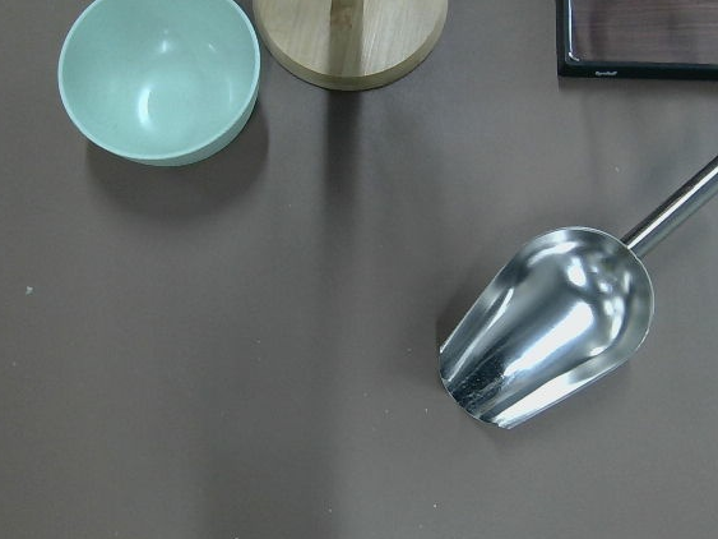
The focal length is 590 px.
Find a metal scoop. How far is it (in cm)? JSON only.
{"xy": [564, 314], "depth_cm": 39.5}
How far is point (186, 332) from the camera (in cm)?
41.9
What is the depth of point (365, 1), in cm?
45.2
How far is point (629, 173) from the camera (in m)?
0.440
